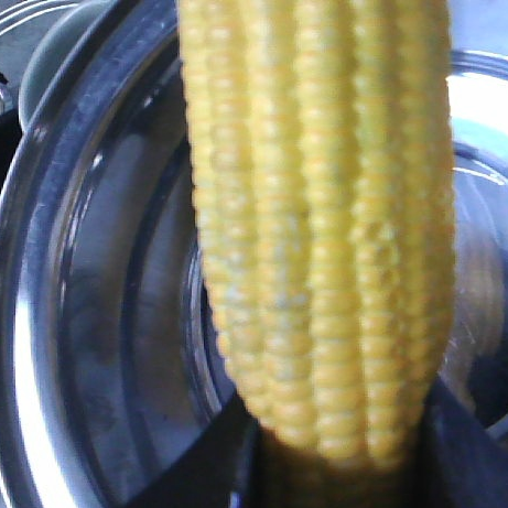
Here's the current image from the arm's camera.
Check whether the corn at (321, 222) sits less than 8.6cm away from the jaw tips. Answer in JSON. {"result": true}
